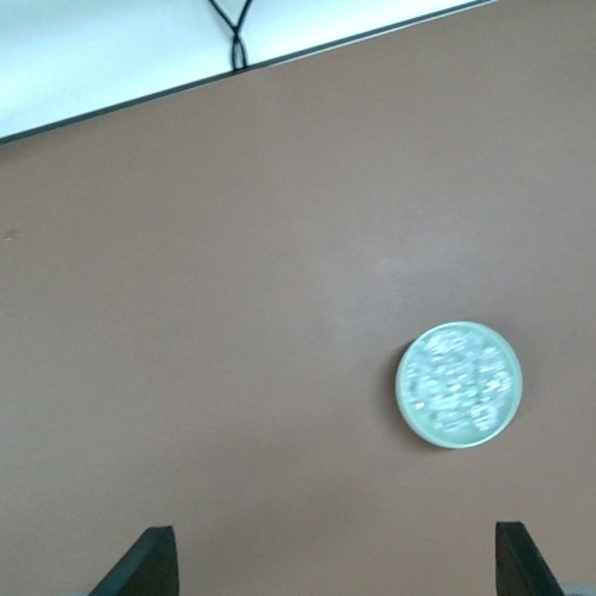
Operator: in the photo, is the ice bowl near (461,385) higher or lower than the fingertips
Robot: higher
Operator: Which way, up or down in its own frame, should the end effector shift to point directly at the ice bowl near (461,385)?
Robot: down
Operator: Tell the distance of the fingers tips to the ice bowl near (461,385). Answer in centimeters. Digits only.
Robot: 44.5
